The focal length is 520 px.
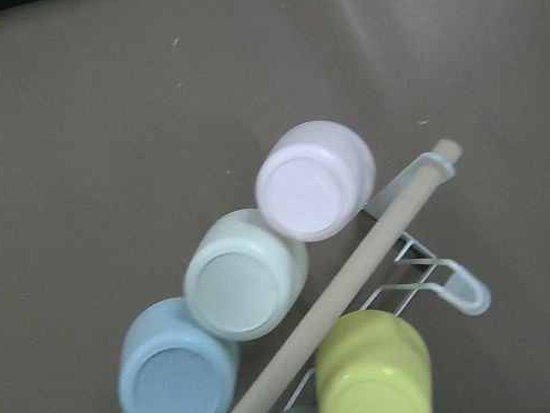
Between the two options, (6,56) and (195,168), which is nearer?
(195,168)

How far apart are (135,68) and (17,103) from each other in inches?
4.51

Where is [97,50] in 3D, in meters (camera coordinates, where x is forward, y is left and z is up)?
(0.483, 0.165, 0.145)

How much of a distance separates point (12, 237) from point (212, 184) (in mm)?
183

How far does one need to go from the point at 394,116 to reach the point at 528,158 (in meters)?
0.118

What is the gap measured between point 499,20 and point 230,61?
0.241 meters

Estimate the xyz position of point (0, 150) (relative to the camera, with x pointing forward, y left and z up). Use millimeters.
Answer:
(474, 249, 51)

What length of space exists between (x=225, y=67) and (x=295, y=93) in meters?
0.069

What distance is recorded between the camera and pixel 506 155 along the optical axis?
0.434 m

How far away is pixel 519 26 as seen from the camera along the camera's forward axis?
447 mm

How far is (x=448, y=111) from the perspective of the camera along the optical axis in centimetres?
44.1

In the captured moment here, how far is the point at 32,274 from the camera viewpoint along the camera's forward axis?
454 millimetres

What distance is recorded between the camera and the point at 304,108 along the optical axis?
1.483ft

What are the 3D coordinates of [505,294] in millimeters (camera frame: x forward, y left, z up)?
(417, -188, -72)

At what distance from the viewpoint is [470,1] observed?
0.454m

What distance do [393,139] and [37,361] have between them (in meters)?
0.358

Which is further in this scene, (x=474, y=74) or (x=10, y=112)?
(x=10, y=112)

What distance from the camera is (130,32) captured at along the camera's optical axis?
0.483 metres

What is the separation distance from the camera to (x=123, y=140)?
0.465 meters

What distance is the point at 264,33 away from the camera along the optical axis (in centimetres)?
46.9

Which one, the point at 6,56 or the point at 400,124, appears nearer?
the point at 400,124
